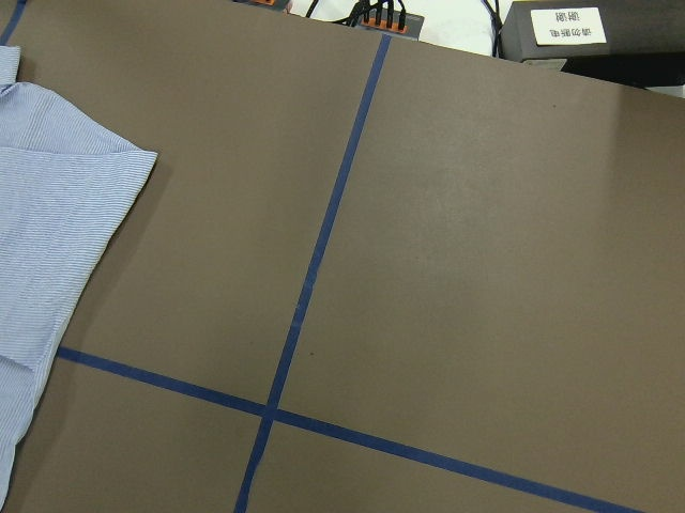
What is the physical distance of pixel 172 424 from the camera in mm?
420

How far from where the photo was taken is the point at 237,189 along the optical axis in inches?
18.91

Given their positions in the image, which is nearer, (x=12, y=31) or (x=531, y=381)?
(x=531, y=381)

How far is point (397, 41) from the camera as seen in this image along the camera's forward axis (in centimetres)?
52.4

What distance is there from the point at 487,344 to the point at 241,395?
219 mm

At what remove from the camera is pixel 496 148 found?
0.488 meters

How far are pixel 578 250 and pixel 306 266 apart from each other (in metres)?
0.252

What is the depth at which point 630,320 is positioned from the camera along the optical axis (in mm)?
440

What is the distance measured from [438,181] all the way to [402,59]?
142mm

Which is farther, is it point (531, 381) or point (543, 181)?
point (543, 181)

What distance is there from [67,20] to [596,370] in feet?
2.103

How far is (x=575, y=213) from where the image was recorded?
0.468m

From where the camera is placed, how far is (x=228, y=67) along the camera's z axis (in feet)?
1.702

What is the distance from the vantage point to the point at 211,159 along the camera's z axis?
0.490 metres

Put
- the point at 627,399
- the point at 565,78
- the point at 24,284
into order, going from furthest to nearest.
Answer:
the point at 565,78 → the point at 24,284 → the point at 627,399

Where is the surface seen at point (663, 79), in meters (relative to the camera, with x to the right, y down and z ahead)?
(0.386, -0.212, 0.596)

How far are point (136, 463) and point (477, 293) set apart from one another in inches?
12.88

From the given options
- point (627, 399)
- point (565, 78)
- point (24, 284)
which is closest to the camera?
point (627, 399)

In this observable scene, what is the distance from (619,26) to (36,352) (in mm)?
694

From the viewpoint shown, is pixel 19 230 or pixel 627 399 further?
pixel 19 230

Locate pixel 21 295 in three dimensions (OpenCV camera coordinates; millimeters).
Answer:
(-290, 37, 445)

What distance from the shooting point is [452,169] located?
0.482 metres

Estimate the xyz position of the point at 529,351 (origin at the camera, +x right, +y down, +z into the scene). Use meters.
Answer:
(0.162, 0.084, 0.433)
